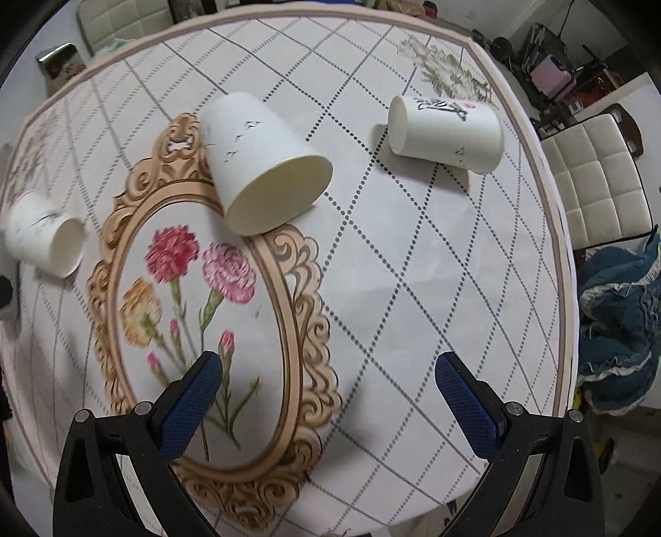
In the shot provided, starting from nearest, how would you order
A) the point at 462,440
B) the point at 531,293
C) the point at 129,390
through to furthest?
the point at 129,390 → the point at 462,440 → the point at 531,293

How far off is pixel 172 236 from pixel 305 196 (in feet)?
0.35

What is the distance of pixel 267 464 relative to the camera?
6.62 inches

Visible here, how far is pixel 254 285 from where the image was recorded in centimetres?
17.7

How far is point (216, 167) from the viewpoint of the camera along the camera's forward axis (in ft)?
0.42

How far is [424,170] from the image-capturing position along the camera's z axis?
20.5 cm

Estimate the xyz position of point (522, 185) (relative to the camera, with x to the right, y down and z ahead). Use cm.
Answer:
(23.9, -11.7, 22.9)

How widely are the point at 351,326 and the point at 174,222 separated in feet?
0.53

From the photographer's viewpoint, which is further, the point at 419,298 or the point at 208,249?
the point at 419,298

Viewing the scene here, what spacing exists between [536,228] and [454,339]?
0.18 meters

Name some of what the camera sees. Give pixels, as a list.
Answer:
- white padded chair [599,182]

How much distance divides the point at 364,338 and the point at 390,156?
15.6cm

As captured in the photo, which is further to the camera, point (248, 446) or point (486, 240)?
point (486, 240)

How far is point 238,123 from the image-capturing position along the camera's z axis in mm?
123

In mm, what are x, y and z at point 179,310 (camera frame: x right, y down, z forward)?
(-111, 22, 167)

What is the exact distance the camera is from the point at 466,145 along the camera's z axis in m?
0.16

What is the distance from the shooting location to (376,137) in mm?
200

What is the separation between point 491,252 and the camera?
21.1 centimetres
